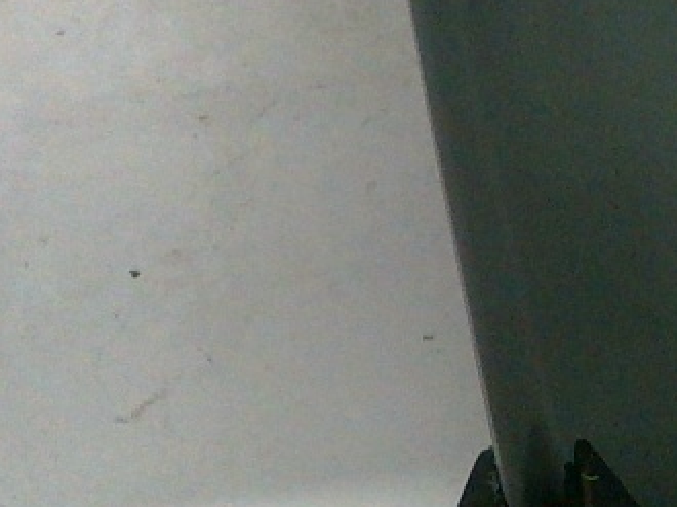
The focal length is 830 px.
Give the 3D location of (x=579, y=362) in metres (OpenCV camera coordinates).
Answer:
(0.033, 0.015, 0.109)

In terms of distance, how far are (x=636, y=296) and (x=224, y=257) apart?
0.148 metres

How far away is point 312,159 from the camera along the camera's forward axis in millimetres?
259

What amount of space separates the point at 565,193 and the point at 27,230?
0.184 m

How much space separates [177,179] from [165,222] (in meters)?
0.017

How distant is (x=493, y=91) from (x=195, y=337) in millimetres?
120

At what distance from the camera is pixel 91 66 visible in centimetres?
30.1

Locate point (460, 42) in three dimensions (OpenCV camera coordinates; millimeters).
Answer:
(21, -37, 145)

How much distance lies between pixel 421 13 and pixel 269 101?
0.135 m

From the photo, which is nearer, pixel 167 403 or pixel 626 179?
pixel 626 179

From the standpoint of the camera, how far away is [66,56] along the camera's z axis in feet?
1.004

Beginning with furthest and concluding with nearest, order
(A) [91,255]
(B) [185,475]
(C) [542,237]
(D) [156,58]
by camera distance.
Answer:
(D) [156,58] → (A) [91,255] → (B) [185,475] → (C) [542,237]

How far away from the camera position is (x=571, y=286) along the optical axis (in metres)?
0.115

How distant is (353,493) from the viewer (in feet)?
0.633

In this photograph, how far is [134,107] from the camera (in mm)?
286

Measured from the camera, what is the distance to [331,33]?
0.294 metres

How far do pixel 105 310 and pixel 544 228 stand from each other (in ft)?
0.492

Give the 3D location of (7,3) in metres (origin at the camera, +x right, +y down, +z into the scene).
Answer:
(-0.121, -0.092, 0.330)

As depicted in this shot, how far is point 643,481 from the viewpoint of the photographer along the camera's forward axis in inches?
3.88

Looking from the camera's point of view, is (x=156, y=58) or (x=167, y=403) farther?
(x=156, y=58)

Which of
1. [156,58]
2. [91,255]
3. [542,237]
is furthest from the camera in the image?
[156,58]

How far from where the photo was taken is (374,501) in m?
0.191

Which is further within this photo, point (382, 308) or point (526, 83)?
point (382, 308)
